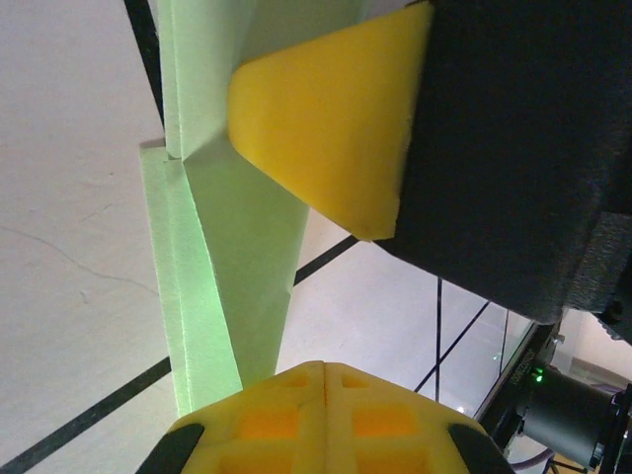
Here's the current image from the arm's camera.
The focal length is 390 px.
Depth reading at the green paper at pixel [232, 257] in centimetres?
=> around 8.4 cm
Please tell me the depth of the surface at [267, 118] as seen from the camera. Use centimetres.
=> around 6.8 cm
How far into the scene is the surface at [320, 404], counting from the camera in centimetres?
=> around 7.0 cm
